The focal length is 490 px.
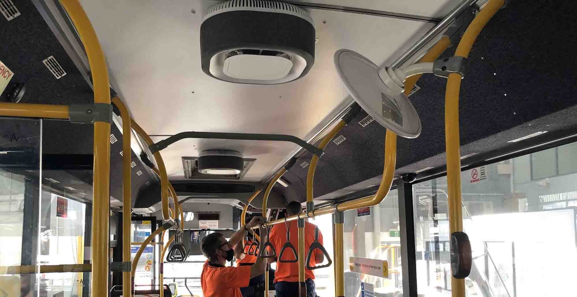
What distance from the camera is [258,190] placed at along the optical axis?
5699mm

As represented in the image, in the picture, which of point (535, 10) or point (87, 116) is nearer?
point (87, 116)

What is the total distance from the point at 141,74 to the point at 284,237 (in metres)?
3.51

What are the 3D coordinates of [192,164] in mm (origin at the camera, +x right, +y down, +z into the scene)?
(-1225, 204, 6297)

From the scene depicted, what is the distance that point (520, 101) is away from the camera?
83.3 inches

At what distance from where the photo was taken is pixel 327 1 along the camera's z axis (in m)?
1.91

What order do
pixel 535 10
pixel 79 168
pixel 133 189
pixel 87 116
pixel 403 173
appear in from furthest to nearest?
pixel 133 189, pixel 403 173, pixel 79 168, pixel 535 10, pixel 87 116

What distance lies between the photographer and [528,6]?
1.70 meters

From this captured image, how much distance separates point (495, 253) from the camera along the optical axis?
307cm

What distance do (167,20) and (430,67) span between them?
1167mm

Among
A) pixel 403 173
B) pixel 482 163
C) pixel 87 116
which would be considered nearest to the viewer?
pixel 87 116

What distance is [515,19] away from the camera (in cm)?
179

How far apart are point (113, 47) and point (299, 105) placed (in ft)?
4.80

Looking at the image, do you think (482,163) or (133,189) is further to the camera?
(133,189)

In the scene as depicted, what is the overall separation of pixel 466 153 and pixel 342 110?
3.13 ft

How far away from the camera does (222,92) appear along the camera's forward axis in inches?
124

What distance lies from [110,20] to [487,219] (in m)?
2.50

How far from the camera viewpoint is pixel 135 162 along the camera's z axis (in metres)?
5.50

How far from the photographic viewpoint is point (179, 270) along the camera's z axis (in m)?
9.52

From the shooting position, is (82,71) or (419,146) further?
(419,146)

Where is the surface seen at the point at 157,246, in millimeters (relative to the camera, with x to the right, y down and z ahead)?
(-2391, 1792, 9000)

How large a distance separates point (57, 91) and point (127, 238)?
2.90 feet

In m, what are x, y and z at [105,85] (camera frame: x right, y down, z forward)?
(-0.53, -0.18, 1.43)
